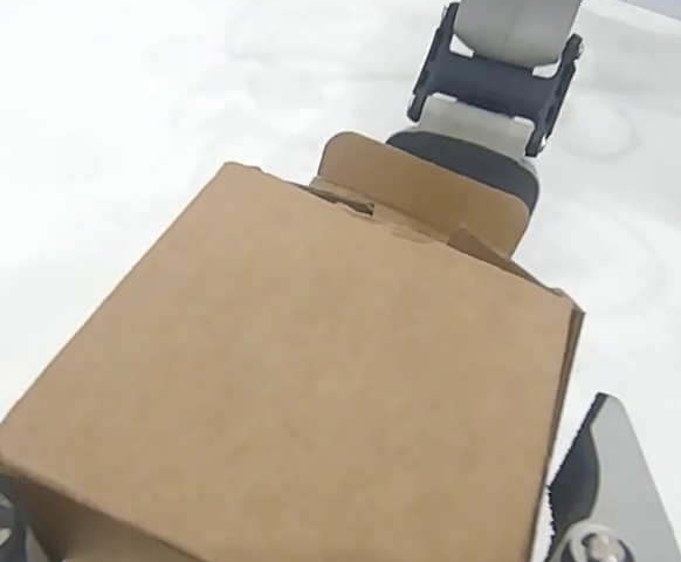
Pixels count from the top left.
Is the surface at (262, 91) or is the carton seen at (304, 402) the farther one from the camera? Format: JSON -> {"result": "surface at (262, 91)"}
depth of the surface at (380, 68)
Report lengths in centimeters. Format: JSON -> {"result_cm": 33.1}
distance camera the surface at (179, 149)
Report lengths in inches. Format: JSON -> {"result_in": 10.1}
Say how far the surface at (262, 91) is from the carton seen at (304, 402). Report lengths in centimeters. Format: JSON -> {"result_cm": 23.9}
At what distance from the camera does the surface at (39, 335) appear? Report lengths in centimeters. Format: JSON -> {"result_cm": 18.0}
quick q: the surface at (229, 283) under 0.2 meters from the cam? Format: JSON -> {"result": true}
